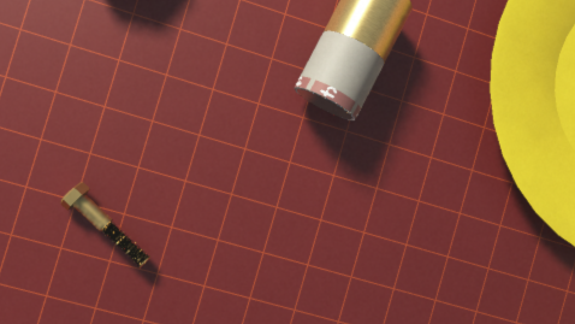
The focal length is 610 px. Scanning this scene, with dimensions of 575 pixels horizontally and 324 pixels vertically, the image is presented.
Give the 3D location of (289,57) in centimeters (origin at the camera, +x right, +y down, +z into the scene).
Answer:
(0.1, -5.3, 30.8)

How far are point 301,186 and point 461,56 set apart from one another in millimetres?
108

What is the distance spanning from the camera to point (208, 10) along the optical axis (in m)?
0.302

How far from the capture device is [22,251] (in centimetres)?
29.1

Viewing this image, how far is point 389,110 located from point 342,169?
0.128 feet

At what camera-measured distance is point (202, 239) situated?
0.993 ft

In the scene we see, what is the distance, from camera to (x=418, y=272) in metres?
0.318

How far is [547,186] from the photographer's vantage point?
1.032ft

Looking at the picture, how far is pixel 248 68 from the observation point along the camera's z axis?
1.002 ft

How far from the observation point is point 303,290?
0.310 meters

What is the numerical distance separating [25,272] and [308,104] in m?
0.158

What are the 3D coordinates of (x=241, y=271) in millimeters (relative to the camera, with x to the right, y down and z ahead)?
(-23, 54, 305)

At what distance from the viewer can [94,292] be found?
29.6 cm

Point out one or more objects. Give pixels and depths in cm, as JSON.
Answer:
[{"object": "bolt", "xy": [101, 222], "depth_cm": 28.6}, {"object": "battery", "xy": [354, 46], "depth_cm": 27.9}]
